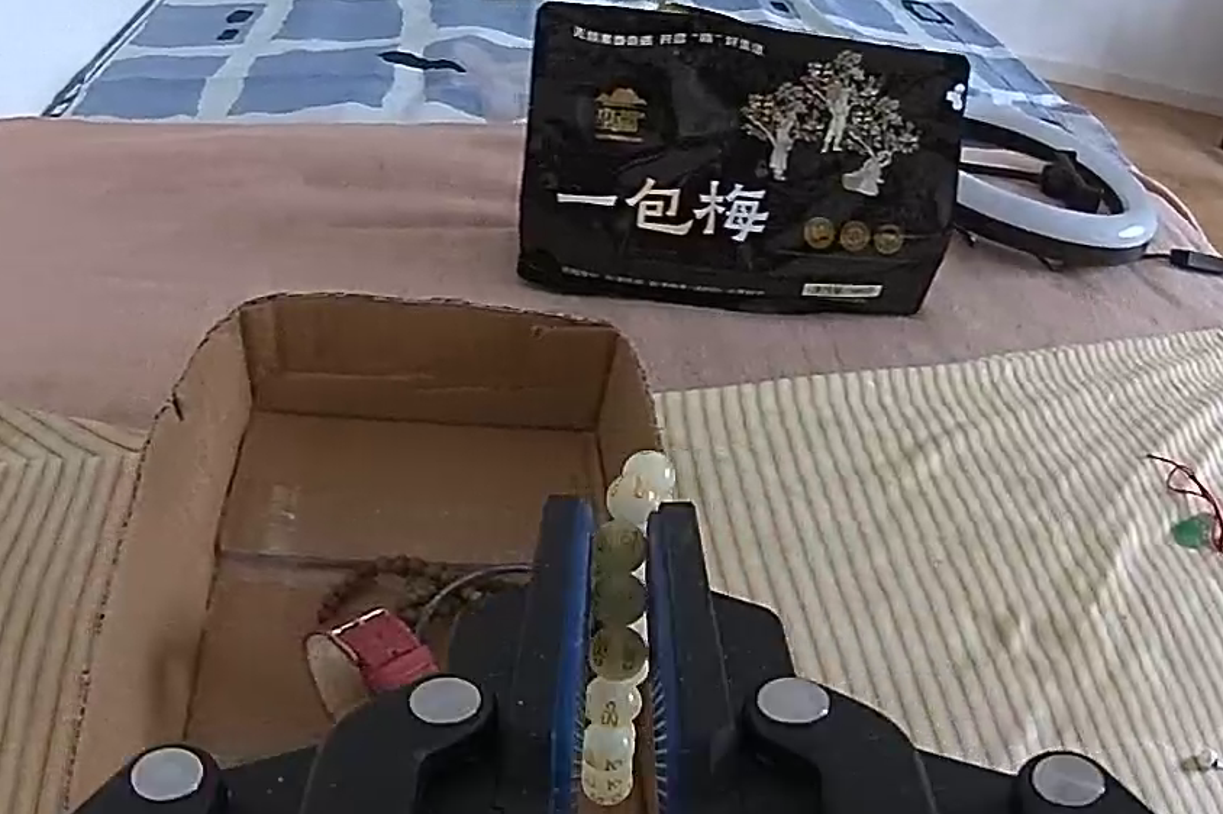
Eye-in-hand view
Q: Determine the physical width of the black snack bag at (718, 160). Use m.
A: 0.150 meters.
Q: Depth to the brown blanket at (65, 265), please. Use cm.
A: 43.2 centimeters.
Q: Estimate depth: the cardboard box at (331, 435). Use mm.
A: 363 millimeters.
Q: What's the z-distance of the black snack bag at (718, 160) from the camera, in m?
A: 0.458 meters.
